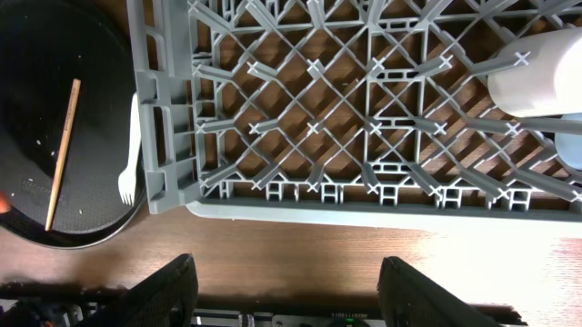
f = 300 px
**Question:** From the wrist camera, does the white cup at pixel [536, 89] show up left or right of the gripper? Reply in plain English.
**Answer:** I'd say right.

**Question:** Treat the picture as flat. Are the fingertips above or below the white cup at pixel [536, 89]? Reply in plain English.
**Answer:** The fingertips appear below the white cup at pixel [536, 89] in the picture.

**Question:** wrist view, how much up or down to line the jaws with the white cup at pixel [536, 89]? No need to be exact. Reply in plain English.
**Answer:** 0.03 m up in the wrist view.

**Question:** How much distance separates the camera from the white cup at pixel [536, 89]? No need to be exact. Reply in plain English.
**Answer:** 0.23 m.

